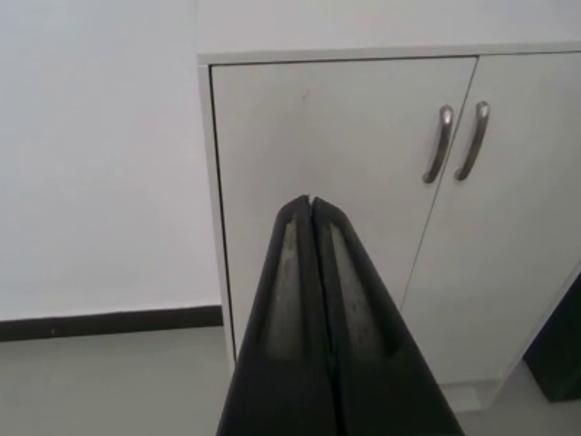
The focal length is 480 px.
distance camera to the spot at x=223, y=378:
37.7 in
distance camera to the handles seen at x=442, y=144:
18.3 in
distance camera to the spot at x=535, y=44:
16.8 in
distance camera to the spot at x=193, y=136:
28.7 in
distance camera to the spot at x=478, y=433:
35.8 in
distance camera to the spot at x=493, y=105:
18.1 in
